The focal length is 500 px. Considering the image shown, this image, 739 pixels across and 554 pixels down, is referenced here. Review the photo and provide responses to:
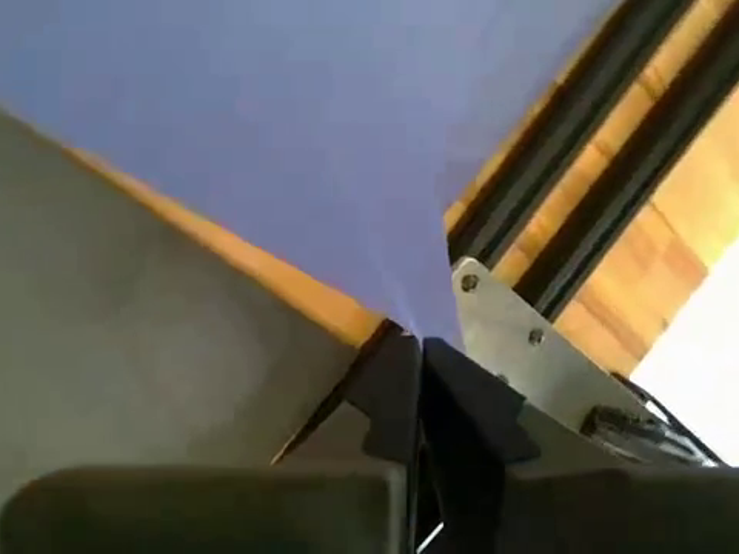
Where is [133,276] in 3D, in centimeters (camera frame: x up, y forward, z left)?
(0.0, 20.8, 9.8)

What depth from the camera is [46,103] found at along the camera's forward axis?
182 mm

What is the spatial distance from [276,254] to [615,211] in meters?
0.178

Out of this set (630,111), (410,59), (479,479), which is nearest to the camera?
(479,479)

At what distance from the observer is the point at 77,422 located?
0.220 m

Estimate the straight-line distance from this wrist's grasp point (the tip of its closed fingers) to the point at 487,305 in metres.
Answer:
0.142

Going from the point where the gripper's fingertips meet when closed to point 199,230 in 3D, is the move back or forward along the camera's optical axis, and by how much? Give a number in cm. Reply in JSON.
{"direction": "forward", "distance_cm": 10.2}

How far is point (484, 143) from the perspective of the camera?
24.4 centimetres

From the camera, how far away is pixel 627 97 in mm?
253

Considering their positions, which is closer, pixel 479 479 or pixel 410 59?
pixel 479 479

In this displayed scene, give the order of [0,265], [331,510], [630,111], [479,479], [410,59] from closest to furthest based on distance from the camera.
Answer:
[331,510]
[479,479]
[0,265]
[410,59]
[630,111]

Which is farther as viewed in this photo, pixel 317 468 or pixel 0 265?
pixel 0 265

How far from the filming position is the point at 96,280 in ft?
0.670

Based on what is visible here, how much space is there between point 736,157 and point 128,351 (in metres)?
0.353

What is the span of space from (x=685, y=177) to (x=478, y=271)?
15.1 cm

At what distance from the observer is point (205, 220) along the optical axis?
211 millimetres

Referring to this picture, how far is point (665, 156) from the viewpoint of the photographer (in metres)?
0.267

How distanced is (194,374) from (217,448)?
0.041 m

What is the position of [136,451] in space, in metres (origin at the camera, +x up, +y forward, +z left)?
(-0.080, 0.230, 0.107)

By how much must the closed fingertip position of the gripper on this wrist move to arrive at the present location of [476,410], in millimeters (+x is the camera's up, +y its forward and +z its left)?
(0, -38, -3)

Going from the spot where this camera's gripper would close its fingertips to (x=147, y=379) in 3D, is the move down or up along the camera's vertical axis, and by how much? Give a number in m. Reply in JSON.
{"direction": "down", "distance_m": 0.027}

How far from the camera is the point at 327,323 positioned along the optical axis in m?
0.243

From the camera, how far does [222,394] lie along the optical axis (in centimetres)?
23.7

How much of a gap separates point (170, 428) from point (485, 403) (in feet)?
0.659

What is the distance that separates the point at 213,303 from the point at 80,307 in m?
0.052

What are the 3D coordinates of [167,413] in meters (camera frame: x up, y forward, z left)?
(-0.062, 0.230, 0.093)

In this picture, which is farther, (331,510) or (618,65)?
(618,65)
